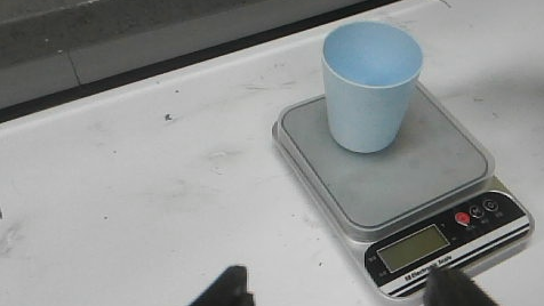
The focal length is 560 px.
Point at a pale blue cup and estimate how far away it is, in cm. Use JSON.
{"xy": [373, 59], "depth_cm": 44.1}
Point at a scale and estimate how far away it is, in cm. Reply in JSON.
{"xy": [416, 206], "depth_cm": 42.8}
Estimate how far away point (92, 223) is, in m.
0.441
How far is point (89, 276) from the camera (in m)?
0.412
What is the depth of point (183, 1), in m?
0.510
